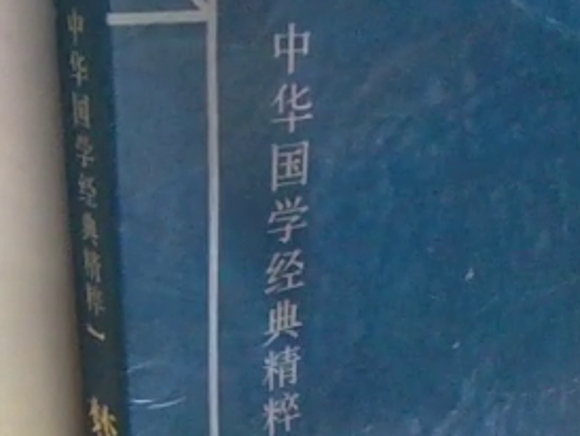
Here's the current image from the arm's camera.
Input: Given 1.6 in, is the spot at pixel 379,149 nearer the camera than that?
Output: no
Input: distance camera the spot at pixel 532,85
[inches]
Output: I'd estimate 3.4 in.
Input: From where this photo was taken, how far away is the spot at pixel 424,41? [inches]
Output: Around 3.0 in.
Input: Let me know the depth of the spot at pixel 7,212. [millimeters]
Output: 68 mm from the camera.
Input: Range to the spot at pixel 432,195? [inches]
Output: Roughly 3.2 in from the viewpoint.
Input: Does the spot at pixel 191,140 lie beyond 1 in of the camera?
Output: yes
